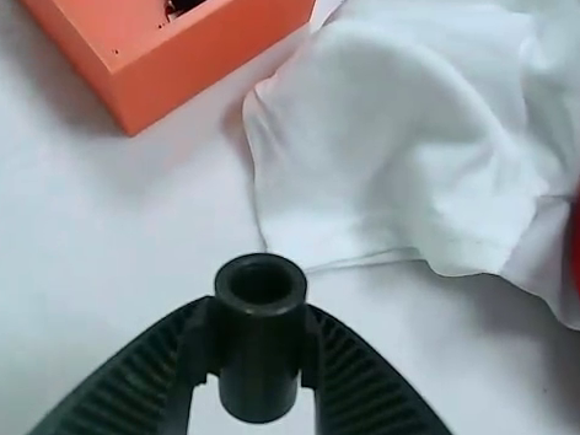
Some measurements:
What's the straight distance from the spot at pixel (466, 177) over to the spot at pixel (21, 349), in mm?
170 millimetres
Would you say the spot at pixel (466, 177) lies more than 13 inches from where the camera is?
no
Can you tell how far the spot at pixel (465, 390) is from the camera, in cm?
21.4 centimetres
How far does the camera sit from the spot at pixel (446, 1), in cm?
20.6 centimetres
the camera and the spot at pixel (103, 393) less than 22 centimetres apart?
yes
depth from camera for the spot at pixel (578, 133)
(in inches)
7.6 inches
